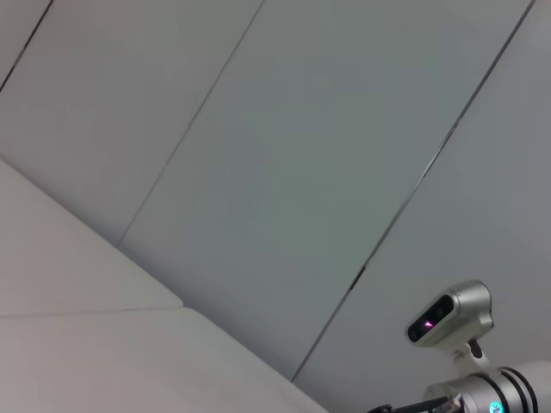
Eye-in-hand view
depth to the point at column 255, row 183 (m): 0.890
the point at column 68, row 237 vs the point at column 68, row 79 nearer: point at column 68, row 237
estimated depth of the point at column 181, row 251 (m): 0.920
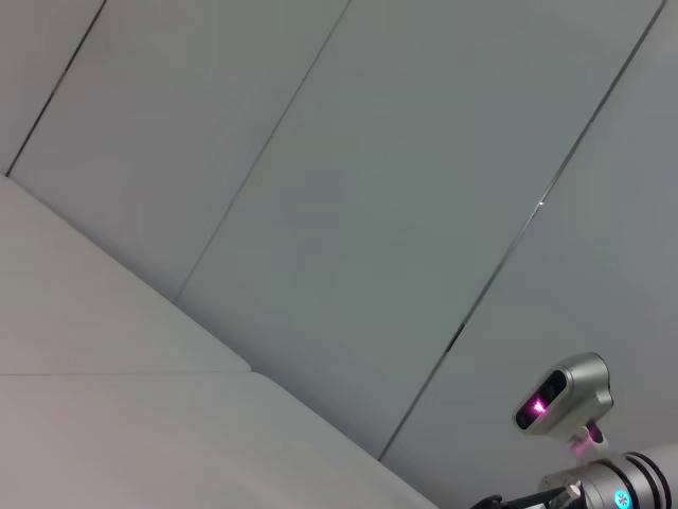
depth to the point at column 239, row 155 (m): 1.001
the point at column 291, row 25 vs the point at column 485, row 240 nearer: point at column 485, row 240
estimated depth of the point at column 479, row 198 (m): 0.863
